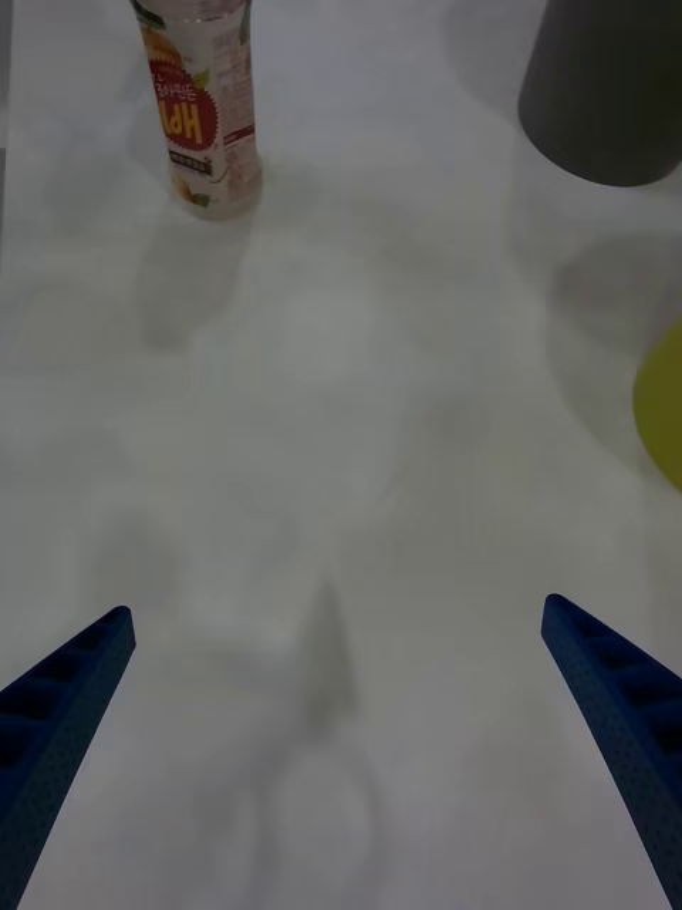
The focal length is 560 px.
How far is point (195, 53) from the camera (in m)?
0.30
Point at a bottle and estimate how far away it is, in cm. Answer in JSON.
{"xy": [201, 121], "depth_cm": 34.1}
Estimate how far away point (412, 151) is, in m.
0.46
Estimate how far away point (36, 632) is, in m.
0.29
